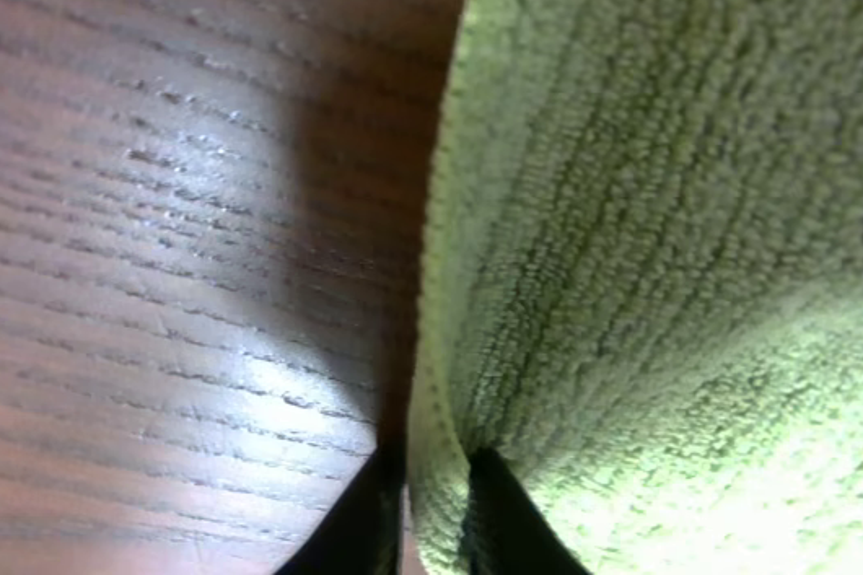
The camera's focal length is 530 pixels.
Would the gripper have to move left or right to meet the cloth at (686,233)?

Right

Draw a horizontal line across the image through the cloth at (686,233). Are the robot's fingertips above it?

No

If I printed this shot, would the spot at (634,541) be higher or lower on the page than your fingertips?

Lower

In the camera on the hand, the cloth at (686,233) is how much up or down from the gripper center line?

Up: 0.046m

